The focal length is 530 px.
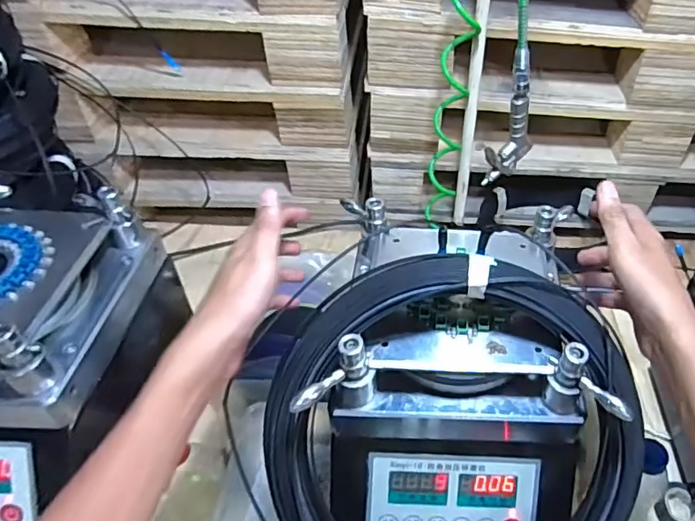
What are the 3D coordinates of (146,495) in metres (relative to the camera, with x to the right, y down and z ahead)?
(-0.117, 0.144, 0.362)

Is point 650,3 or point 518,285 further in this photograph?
point 650,3

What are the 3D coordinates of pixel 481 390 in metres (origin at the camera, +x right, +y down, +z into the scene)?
(0.117, 0.111, 0.440)

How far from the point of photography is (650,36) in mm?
745

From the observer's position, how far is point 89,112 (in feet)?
3.40

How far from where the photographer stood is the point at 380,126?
91.8 centimetres

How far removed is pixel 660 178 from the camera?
90.9cm

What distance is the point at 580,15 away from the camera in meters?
0.76

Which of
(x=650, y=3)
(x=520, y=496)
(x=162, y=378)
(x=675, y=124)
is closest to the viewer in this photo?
(x=162, y=378)

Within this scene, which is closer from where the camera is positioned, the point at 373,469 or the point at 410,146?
the point at 373,469

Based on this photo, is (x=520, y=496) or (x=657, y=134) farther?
(x=657, y=134)

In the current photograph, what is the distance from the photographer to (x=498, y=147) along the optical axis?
0.69 metres

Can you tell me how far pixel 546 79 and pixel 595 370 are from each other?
653 millimetres

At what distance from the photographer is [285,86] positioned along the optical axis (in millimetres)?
918

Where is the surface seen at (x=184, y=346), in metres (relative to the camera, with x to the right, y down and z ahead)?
(-0.104, 0.057, 0.389)

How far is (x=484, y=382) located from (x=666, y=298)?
164mm

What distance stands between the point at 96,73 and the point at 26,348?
65.6 centimetres

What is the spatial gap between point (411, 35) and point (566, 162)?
1.216ft

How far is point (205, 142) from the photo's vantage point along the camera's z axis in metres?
1.08

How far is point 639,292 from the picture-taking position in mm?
364

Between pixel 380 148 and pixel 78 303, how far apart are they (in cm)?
56.0

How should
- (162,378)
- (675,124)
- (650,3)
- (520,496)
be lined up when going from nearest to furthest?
(162,378) < (520,496) < (650,3) < (675,124)

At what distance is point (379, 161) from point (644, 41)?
48.9 centimetres
